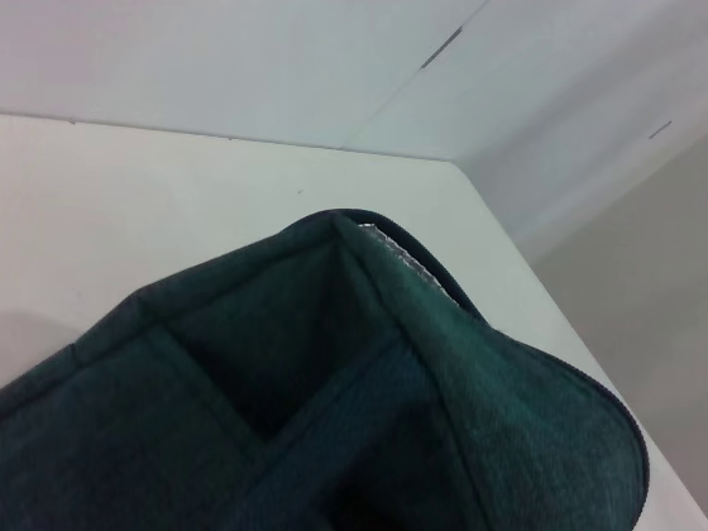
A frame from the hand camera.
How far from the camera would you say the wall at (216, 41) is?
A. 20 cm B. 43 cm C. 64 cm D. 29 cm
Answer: B
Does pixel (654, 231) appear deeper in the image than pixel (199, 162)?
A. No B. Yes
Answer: B
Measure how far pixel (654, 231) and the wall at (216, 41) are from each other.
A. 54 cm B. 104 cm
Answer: B
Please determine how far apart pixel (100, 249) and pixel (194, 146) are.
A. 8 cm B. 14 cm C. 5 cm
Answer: B
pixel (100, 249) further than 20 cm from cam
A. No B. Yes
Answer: B
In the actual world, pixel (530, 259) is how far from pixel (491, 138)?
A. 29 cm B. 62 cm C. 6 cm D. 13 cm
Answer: B
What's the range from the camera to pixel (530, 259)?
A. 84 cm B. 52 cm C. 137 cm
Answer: C
